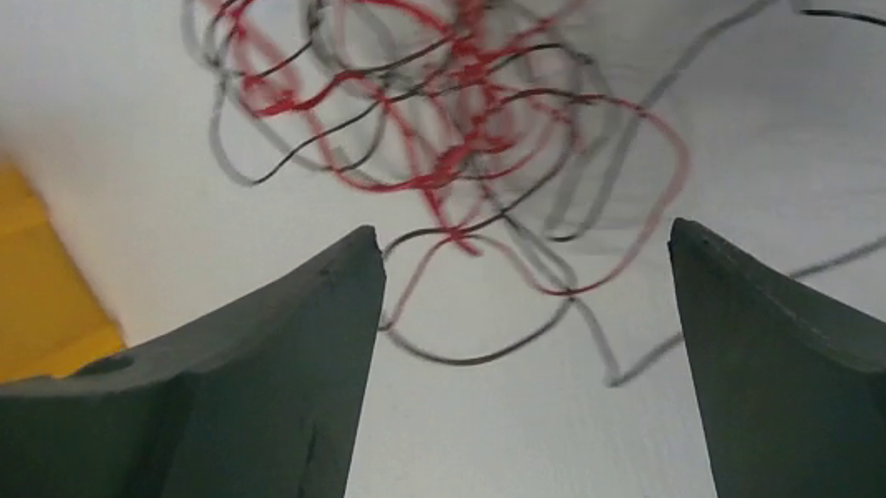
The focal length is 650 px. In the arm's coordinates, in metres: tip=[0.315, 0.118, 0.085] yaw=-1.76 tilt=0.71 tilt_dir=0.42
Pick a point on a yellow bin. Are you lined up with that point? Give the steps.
Yellow bin: pixel (57, 327)
Where the gripper would land, going straight down: (628, 149)
Offset right in the picture ≈ -0.332 m
Offset up in the picture ≈ -0.145 m
Picture right, in the arm's axes = (cos(yaw), sin(yaw)) = (cos(-1.76), sin(-1.76)) = (-0.188, -0.982)
Picture up, in the arm's axes = (-sin(yaw), cos(yaw)) = (0.982, -0.188)
Move = offset right × picture right + offset up × picture up = -0.332 × (-0.188, -0.982) + (-0.145) × (0.982, -0.188) = (-0.080, 0.353) m
Goal = tip + move = (0.315, 0.118) + (-0.080, 0.353) = (0.235, 0.471) m
Length of the move = √((-0.080)² + 0.353²) = 0.362 m
Lined up (within 0.02 m)? 0.362 ≥ 0.02, so no
